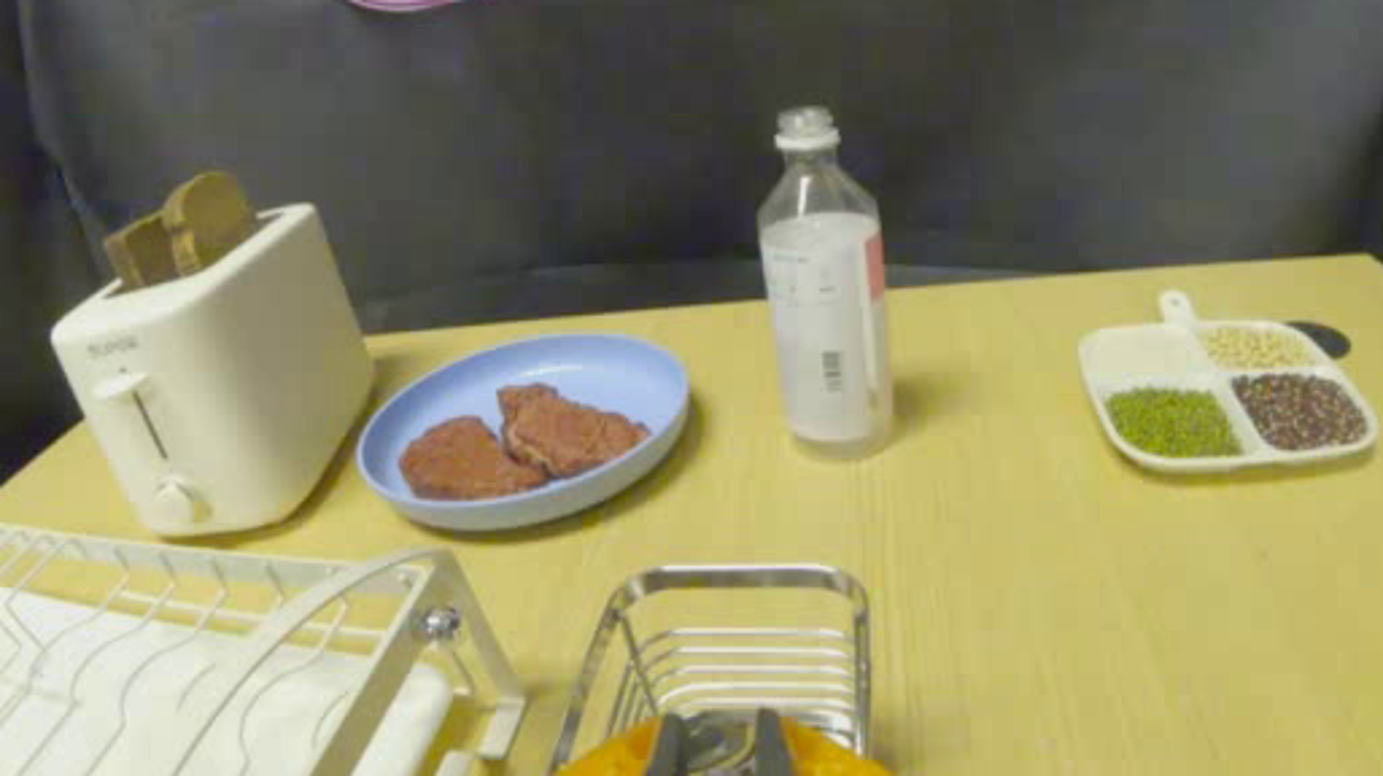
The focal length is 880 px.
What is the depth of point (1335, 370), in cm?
42.5
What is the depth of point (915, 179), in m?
0.705
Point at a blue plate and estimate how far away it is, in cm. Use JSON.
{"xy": [621, 373], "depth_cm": 55.9}
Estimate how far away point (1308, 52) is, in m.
0.575
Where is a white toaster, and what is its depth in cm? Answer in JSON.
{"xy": [214, 359], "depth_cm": 42.7}
